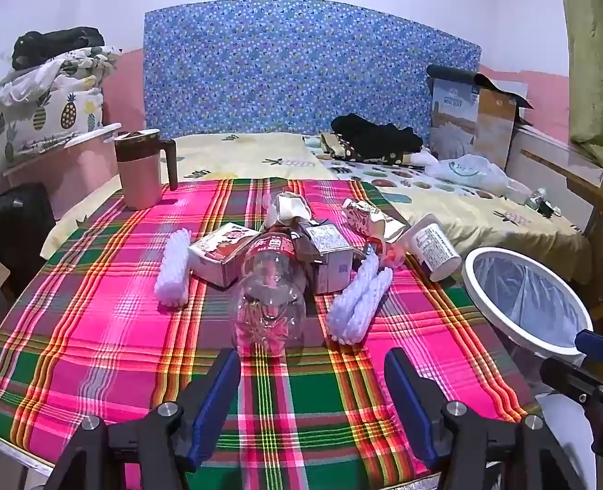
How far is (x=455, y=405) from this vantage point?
0.067m

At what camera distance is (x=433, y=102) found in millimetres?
1335

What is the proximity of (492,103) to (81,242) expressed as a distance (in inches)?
61.21

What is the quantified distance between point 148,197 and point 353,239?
0.356 metres

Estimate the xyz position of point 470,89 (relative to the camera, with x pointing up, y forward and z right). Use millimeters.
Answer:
(766, 1013, 772)

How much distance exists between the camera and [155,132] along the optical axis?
41.9 centimetres

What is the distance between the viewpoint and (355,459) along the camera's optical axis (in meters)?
0.136

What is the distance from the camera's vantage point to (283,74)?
1290mm

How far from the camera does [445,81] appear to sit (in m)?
1.176

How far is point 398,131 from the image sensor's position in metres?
1.178

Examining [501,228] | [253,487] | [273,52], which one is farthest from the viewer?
[273,52]

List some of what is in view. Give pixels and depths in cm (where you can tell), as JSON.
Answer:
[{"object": "pink jug", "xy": [140, 168], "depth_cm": 41.2}, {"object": "bed", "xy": [478, 213], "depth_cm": 77.2}, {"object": "plaid cloth", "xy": [110, 305], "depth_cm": 24.3}, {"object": "clear plastic bottle", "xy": [269, 296]}, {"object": "dark suitcase", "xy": [13, 228]}, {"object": "tipped white cup", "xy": [434, 245], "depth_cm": 29.9}]

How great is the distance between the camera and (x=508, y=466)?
0.151 ft

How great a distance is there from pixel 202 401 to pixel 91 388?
0.173 meters

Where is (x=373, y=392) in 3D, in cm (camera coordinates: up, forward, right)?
(-10.7, 18.3, 5.3)

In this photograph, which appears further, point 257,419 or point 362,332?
point 362,332

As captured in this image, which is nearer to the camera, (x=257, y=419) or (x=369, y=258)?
(x=257, y=419)

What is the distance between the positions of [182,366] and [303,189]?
0.406 meters
